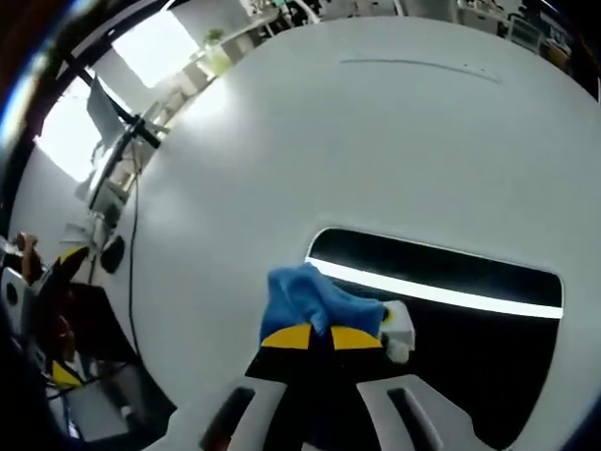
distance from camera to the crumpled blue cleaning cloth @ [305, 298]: 11.4 cm
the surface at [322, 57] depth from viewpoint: 32.9 cm
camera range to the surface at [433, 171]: 15.1 cm
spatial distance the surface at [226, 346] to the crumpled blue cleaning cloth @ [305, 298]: 10.4 cm
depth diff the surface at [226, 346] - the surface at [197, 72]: -296.1 cm
